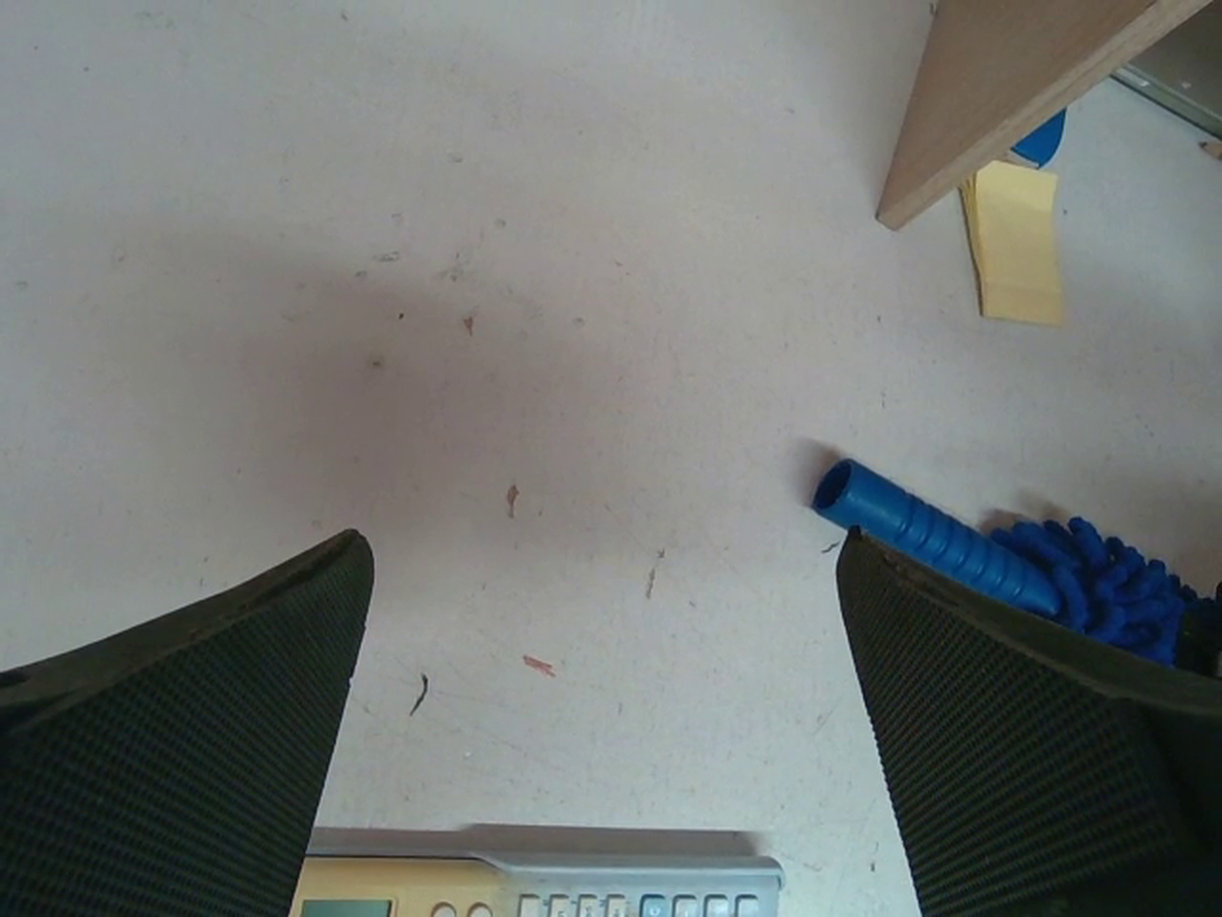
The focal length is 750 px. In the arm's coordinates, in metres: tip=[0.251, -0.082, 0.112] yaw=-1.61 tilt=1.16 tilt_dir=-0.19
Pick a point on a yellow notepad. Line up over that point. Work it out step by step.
Yellow notepad: at (1007, 199)
Where the gripper would land: (499, 589)
Error right in the picture ≈ 0.231 m
Error up in the picture ≈ 0.186 m
Picture right, in the arm's axes = (cos(yaw), sin(yaw)) = (cos(-1.61), sin(-1.61)) = (-0.039, -0.999)
Picture up, in the arm's axes = (-sin(yaw), cos(yaw)) = (0.999, -0.039)
Move = error right * picture right + error up * picture up = 0.231 * (-0.039, -0.999) + 0.186 * (0.999, -0.039) = (0.177, -0.238) m
Goal = tip + move = (0.251, -0.082) + (0.177, -0.238) = (0.428, -0.320) m
Distance to move = sqrt(0.177^2 + (-0.238)^2) = 0.297 m
Already lined up (within 0.02 m)? 0.297 >= 0.02, so no
